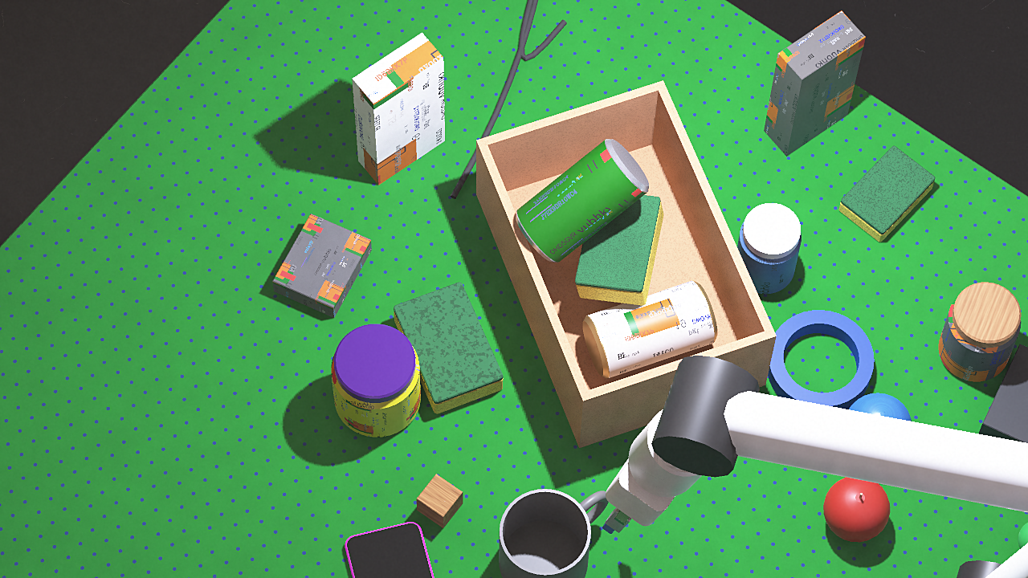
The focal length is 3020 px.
**Question:** Estimate depth: the box near column 399, row 108. Answer in a sentence.
**Answer:** In this image, the depth of the box near column 399, row 108 is roughly 3.01 m.

**Question:** I want to know how far the spot at pixel column 660, row 397 is from the spot at pixel column 860, row 84. Answer in a sentence.
**Answer:** The spot at pixel column 860, row 84 lies at a distance from the spot at pixel column 660, row 397 of about 1.34 m.

**Question:** Need depth of the mug near column 548, row 535 from the camera. Answer in a sentence.
**Answer:** From where the picture was taken, the mug near column 548, row 535 is about 2.95 m away.

**Question:** Along the viewing direction, how far away is the sponge near column 887, row 193? Answer in a sentence.
**Answer:** The sponge near column 887, row 193 sits 3.09 m from the camera.

**Question:** How far from the camera would you say the jar near column 376, row 380 is? Answer in a sentence.
**Answer:** The jar near column 376, row 380 lies at roughly 2.92 m from the camera.

**Question:** I'd like the distance from the camera to the spot at pixel column 458, row 514. Answer in a sentence.
**Answer:** The spot at pixel column 458, row 514 appears at a camera distance of 2.96 m.

